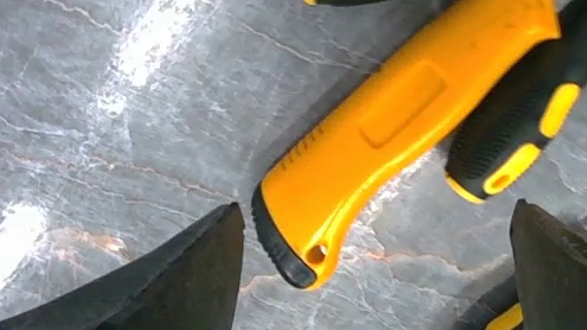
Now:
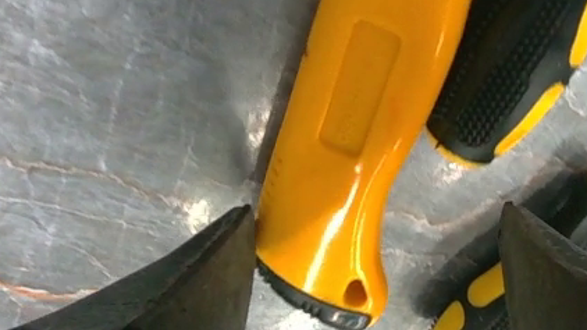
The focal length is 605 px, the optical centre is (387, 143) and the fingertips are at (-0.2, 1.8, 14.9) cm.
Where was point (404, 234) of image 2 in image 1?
[438, 276]
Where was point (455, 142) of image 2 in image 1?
[460, 175]
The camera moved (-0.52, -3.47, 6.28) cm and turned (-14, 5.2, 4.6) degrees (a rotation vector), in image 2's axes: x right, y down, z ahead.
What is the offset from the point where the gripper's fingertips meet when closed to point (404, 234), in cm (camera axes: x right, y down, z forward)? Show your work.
Match in image 1: (438, 276)
Lens distortion: small
With the camera's turn undone = (438, 276) rotated by (14, -5.2, -4.6) degrees = (387, 124)
Shift in y = 124 - 234 = -110 px
Pixels from centre = 124 - 143 = -19 px
Depth = (focal length × move down - pixels from centre × move ahead) / shift = (605 × (-3.47) - (-19) × 6.28) / (-110) = (-2099.35 - (-119.32)) / (-110) = -1980.03 / (-110) = 18.0 cm
Right of the camera = (x - centre x) × depth / focal length = (404 - 387) × 18.0 / 605 = 0.5 cm
Down from the camera = (y - centre y) × depth / focal length = (234 - 143) × 18.0 / 605 = 2.7 cm
From the fingertips = (right, down, depth) - fingertips = (0.5, 2.7, 18.0) - (-0.2, 1.8, 14.9) = (0.7, 0.9, 3.1) cm
Between the fingers? no
